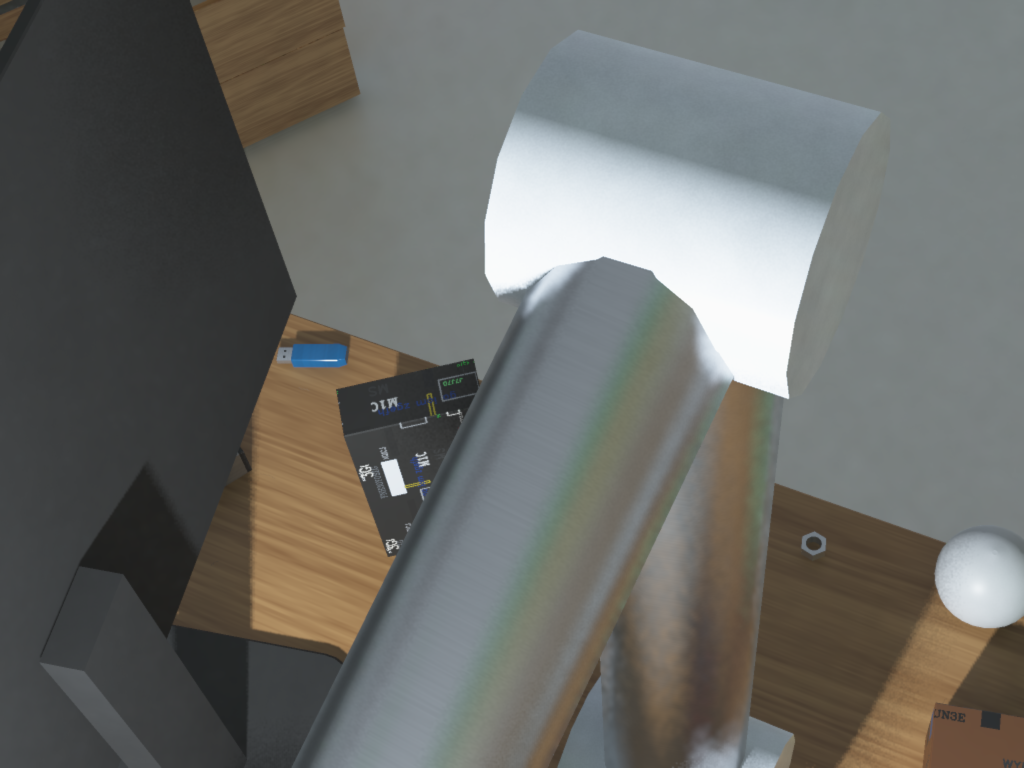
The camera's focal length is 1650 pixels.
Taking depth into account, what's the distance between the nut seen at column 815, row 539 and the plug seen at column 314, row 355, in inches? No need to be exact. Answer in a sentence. They're about 16 inches apart.
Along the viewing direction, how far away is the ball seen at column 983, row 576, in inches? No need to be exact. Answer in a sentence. That's 41 inches.
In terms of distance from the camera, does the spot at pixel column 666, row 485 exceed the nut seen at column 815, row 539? No
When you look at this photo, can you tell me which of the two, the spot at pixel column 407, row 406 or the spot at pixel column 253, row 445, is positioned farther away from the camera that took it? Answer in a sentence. The spot at pixel column 253, row 445 is further.
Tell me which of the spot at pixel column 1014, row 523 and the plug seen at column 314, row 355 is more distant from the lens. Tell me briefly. The spot at pixel column 1014, row 523, by depth.
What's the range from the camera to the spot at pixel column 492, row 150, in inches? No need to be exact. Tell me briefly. Approximately 96 inches.
